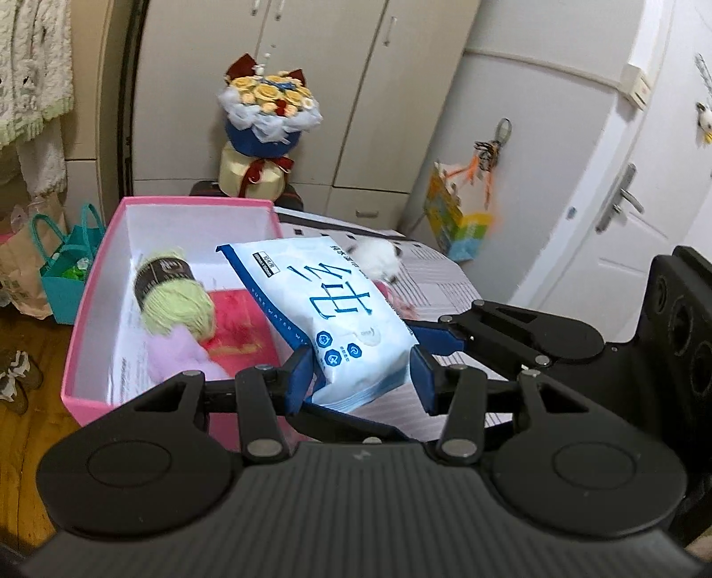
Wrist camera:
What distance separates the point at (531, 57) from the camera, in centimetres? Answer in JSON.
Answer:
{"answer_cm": 74}
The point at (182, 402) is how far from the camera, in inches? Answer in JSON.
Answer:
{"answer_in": 3}
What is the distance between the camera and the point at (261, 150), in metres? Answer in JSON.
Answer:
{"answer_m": 0.75}
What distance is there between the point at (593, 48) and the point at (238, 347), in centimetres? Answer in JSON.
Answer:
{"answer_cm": 101}
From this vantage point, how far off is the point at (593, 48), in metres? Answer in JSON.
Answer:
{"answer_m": 0.53}
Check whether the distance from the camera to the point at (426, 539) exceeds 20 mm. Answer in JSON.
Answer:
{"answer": true}
